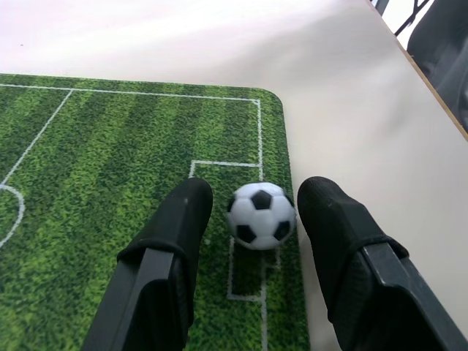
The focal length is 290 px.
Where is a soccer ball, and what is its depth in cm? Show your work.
Location: (260, 208)
Edge pixels: (227, 216), (295, 216)
Span in pixels = 295 - 227 = 68 px
Real span: about 2.3 cm
Depth = focal length * real span / span in pixels = 290 * 2.3 / 68 = 9.8 cm
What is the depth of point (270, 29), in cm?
24.3
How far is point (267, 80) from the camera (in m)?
0.189
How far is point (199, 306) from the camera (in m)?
0.089
